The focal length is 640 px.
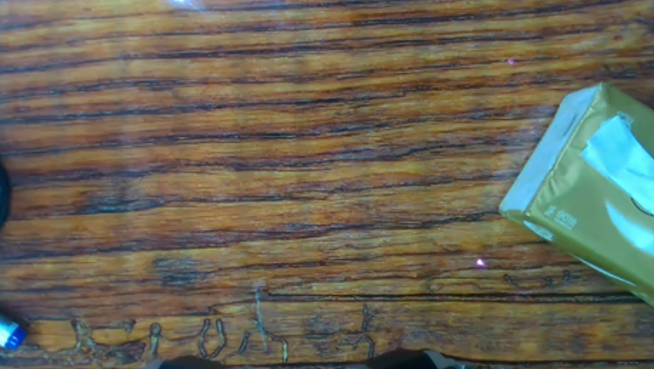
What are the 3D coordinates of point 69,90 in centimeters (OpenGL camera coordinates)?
(-16.8, 6.1, -41.6)

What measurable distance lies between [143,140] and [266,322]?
0.144m

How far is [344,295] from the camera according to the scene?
42.7cm

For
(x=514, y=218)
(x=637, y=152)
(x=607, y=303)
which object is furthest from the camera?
(x=607, y=303)

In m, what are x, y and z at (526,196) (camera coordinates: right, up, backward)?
(0.119, -0.007, -0.389)

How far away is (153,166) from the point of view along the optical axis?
42.0 centimetres

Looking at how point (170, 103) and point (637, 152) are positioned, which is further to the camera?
point (170, 103)

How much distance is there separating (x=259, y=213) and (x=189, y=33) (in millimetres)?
127

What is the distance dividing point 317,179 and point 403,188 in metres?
0.057

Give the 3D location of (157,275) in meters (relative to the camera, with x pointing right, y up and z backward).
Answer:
(-0.111, -0.060, -0.421)

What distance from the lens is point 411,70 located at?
1.402 feet

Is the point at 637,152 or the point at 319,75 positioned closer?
the point at 637,152

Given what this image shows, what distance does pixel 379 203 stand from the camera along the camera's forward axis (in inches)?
16.82

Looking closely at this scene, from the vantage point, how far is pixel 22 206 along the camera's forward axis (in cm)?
41.6

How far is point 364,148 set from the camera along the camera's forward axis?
42.7cm

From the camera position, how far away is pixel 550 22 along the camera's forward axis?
1.415ft

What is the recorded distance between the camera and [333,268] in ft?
1.399

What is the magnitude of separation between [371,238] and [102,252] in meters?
0.177

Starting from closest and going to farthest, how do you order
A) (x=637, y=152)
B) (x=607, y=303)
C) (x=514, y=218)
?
(x=637, y=152), (x=514, y=218), (x=607, y=303)

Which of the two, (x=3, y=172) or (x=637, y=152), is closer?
(x=637, y=152)

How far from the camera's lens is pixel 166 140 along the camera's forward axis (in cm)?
42.0

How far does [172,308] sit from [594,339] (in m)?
0.279

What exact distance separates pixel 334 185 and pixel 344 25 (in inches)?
4.16
